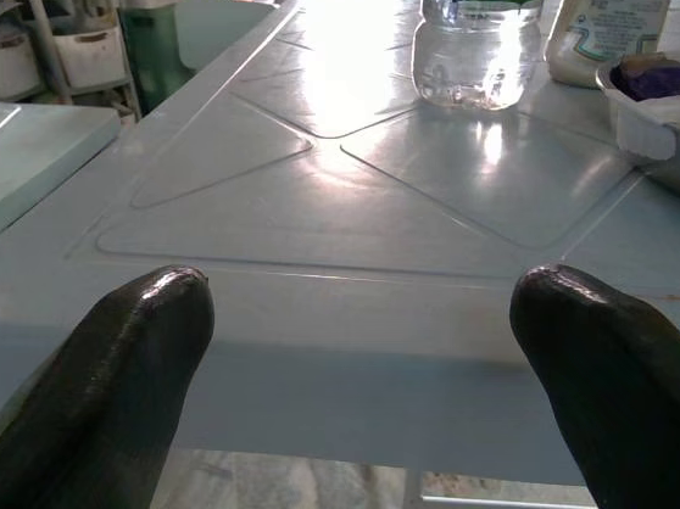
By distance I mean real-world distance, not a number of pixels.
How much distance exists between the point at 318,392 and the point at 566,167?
0.155 meters

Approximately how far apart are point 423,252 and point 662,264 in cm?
7.3

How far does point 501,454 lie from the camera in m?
0.118

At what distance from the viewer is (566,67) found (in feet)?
1.024

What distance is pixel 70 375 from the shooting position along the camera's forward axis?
0.201 ft

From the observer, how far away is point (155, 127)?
0.242m

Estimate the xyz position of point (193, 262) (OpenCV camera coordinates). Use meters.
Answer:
(-0.043, 0.002, 0.143)

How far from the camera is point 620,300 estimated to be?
0.078m

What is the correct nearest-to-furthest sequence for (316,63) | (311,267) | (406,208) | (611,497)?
(611,497), (311,267), (406,208), (316,63)

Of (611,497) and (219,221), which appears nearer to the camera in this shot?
(611,497)

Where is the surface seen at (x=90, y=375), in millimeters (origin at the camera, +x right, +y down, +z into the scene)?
(-31, 15, 61)

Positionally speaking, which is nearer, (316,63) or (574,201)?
(574,201)

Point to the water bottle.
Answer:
[466, 49]

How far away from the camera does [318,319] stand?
12.5 centimetres

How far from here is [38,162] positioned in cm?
85.9

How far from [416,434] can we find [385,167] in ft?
0.388

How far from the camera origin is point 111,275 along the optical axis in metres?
0.137

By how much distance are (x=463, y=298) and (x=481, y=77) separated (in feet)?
0.551
